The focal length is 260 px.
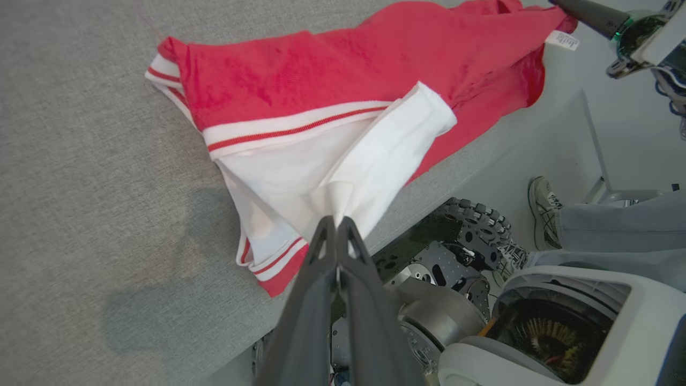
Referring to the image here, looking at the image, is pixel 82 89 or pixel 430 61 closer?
pixel 82 89

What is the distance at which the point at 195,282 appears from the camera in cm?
18.3

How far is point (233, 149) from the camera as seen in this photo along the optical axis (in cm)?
15.8

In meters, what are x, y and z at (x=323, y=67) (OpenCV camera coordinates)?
(-0.013, -0.088, 0.192)

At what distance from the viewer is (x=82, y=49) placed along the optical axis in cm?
15.2

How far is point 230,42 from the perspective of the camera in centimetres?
19.0

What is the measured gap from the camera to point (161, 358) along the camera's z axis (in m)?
0.17

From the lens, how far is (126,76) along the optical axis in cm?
16.2

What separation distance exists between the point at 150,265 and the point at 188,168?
0.221 feet

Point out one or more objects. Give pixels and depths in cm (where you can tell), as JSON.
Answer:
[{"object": "garment", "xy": [332, 70], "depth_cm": 19.4}, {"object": "white sleeve", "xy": [370, 161]}]

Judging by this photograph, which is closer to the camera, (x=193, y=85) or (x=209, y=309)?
(x=193, y=85)

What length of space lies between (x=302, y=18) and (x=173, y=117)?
5.09 inches

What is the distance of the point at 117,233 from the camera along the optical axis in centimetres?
16.0

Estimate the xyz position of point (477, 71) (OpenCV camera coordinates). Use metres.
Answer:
(0.135, -0.118, 0.261)

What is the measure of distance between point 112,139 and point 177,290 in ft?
0.35

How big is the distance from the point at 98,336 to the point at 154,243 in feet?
0.21

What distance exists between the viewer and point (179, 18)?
17.6 centimetres
